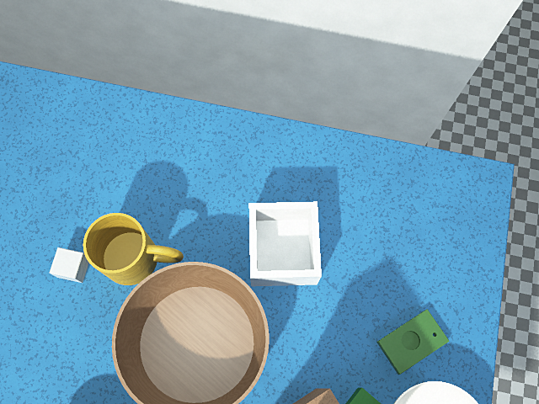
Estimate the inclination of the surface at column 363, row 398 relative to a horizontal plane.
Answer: ~0°.
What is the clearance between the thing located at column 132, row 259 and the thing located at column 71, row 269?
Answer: ~0.014 m.
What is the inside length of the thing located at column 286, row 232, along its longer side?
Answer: ~0.071 m.
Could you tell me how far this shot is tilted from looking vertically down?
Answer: ~17°.
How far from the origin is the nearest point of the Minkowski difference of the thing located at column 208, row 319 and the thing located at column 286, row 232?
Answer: ~0.009 m.
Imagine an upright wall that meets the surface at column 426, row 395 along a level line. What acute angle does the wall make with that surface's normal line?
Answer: ~51°.
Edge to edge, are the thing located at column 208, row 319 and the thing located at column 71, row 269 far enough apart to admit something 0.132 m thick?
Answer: No.
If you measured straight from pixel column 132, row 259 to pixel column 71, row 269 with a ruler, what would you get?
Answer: ~0.071 m.
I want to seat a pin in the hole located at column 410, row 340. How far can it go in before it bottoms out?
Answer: ~0.005 m.
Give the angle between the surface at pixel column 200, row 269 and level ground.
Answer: ~83°.
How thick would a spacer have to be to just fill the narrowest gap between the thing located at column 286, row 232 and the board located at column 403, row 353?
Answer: ~0.094 m.
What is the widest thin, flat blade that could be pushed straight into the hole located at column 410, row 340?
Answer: ~0.021 m.
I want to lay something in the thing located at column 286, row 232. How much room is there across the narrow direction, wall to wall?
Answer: ~0.063 m.
